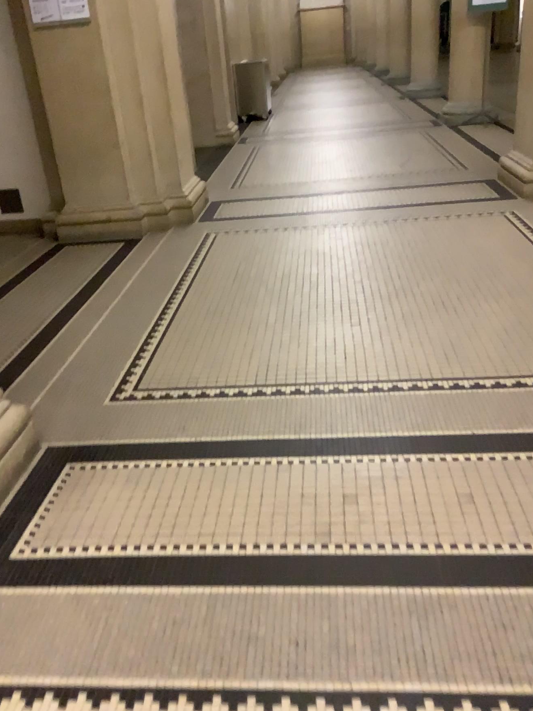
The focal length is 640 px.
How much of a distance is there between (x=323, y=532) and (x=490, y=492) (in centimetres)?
55

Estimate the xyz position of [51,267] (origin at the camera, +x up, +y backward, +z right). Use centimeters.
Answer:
(64, -463, -156)

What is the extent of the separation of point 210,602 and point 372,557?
1.53ft

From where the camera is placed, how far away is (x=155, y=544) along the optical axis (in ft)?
6.36

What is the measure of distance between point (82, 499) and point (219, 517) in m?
0.50

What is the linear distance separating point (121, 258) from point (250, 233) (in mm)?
1000

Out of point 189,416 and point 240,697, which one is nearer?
point 240,697

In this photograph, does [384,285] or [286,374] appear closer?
[286,374]

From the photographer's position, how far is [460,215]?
193 inches

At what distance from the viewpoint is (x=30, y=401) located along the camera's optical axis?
2824 mm

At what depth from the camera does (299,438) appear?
7.88 ft

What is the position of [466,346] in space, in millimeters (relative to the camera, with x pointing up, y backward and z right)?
(41, -2942, 914)

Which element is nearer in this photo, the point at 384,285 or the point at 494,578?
the point at 494,578

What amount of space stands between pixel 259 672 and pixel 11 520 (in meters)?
1.01

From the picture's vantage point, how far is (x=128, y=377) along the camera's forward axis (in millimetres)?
2956

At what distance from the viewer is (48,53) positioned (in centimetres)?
480

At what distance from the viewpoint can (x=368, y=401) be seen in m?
2.60

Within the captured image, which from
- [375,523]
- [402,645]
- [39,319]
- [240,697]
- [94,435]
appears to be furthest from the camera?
[39,319]

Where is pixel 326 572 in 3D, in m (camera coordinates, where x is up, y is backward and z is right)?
(-0.60, -1.79, 0.17)

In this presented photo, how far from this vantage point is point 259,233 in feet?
16.2

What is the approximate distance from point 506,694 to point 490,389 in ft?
4.46

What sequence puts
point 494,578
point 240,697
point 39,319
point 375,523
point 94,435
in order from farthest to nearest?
point 39,319
point 94,435
point 375,523
point 494,578
point 240,697

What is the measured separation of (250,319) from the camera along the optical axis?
3.46m
